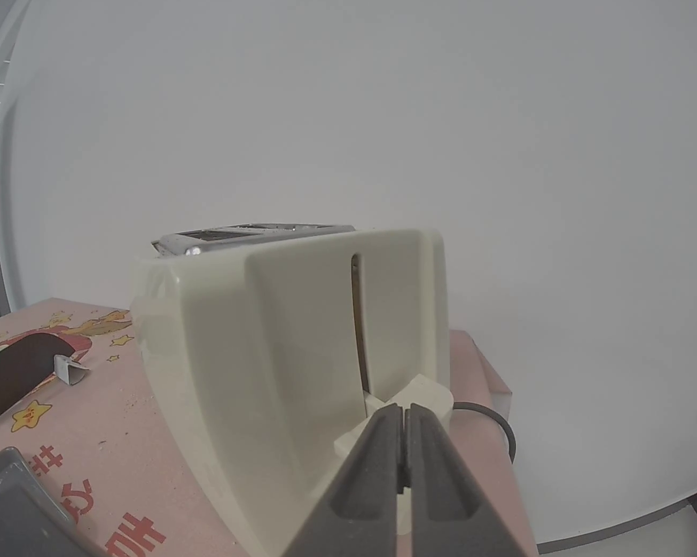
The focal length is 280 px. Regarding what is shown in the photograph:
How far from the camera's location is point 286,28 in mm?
290

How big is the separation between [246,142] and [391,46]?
0.718 ft

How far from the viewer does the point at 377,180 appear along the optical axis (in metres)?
0.32

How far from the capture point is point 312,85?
0.999 ft

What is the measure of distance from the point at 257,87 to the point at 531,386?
572 millimetres

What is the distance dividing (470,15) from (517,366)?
0.48 m

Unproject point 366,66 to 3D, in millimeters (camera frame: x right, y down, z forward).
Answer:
(11, -256, 284)

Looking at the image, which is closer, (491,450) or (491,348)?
(491,450)

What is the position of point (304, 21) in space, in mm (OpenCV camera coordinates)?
(-76, -332, 283)

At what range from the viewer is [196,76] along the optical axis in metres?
0.34

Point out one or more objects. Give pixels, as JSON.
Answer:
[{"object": "toaster", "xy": [268, 340]}]

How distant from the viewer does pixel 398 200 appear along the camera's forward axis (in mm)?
321

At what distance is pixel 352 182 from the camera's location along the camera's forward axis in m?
0.33

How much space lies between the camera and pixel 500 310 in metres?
0.33

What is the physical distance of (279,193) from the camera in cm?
34.7

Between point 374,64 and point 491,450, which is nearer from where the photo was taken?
point 491,450

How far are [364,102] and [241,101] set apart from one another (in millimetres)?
169
